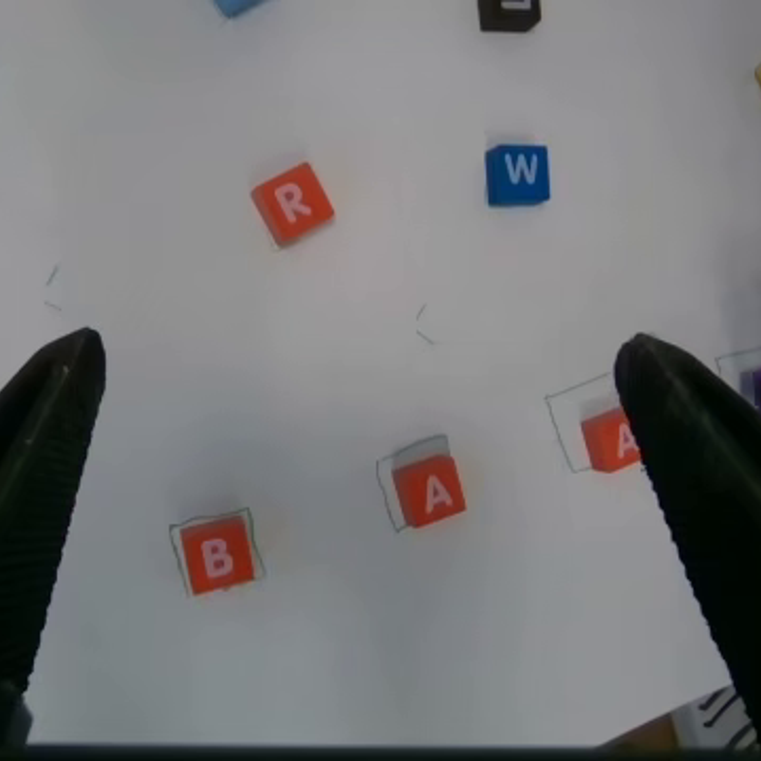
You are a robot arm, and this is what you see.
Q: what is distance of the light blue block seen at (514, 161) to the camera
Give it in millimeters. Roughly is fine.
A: The depth is 360 mm.
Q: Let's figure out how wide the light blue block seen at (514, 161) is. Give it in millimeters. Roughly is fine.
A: Roughly 33 mm.
